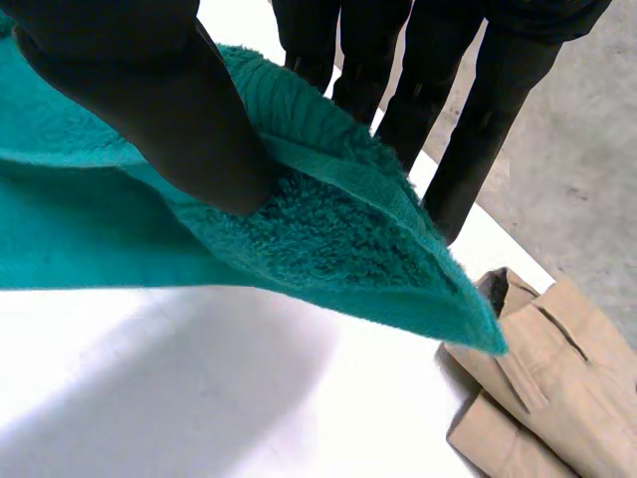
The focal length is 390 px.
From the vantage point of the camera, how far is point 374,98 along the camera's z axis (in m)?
0.14

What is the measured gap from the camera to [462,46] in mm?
116

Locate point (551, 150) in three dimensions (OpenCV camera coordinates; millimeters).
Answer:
(338, -121, 556)

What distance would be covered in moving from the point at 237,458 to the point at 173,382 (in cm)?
4.5

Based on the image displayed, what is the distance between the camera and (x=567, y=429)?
232mm

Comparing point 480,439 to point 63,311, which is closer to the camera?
point 63,311

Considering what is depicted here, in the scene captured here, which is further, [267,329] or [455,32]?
[267,329]

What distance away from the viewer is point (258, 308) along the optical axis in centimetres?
24.1

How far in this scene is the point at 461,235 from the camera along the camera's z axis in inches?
19.68

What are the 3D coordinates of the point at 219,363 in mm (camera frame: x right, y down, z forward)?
(-50, 66, 203)

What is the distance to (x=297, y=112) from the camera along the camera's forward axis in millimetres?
93

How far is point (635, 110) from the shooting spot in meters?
0.49

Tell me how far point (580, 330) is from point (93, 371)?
33.8 cm

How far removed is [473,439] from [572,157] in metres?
0.46

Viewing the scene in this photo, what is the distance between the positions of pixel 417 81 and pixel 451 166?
0.098 feet

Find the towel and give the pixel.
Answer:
(328, 239)

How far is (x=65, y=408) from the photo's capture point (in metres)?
0.15

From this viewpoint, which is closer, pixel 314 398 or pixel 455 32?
pixel 455 32
